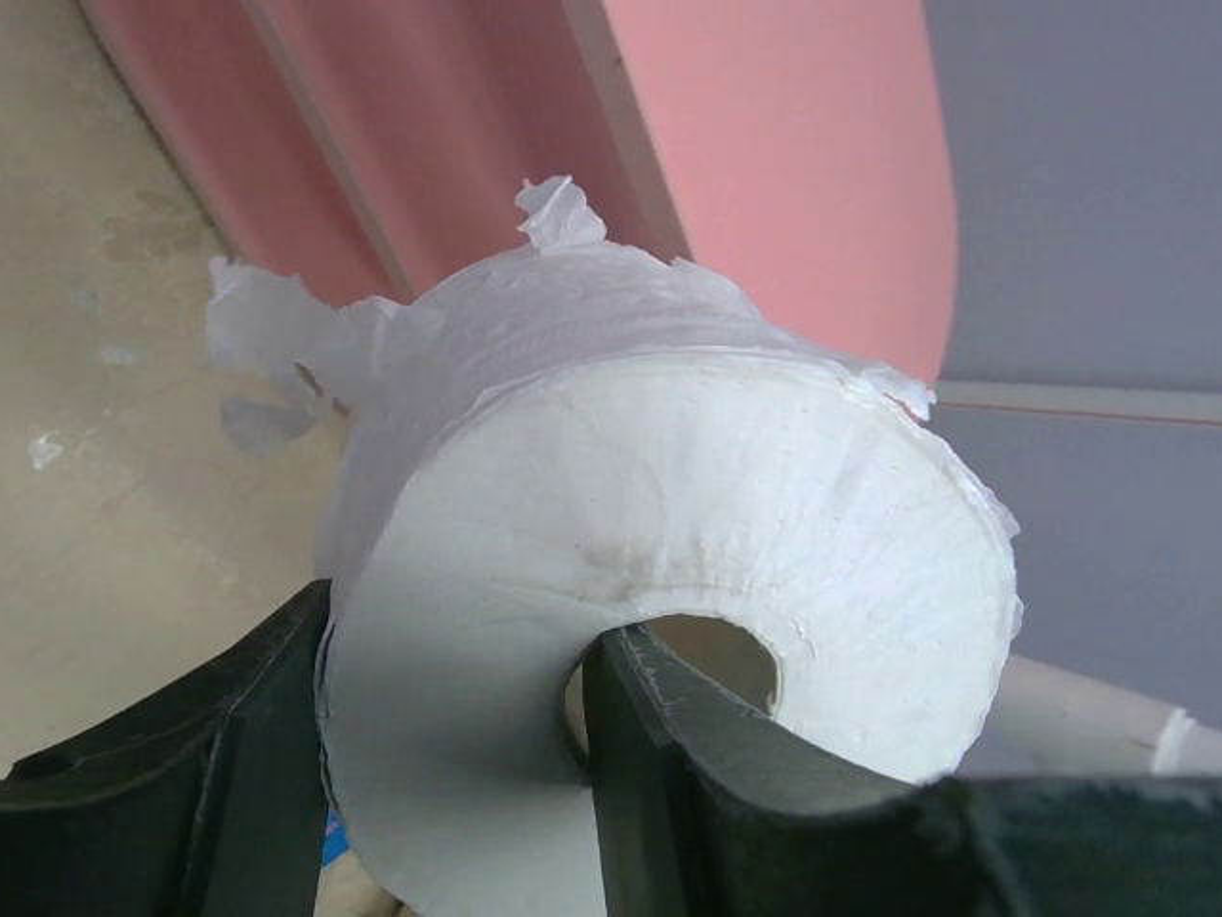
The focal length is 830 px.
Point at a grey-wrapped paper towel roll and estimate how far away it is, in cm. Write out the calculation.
Pixel: (625, 463)
Edge pixels: (334, 611), (947, 449)
Size in pixels = √((947 − 334)² + (611 − 449)²) = 634 px
Actual size ≈ 9.0 cm
Distance from the camera = focal length × actual size / size in pixels = 830 × 9.0 / 634 = 11.8 cm
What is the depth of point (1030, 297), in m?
0.62
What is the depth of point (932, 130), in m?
0.35
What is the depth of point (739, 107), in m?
0.27
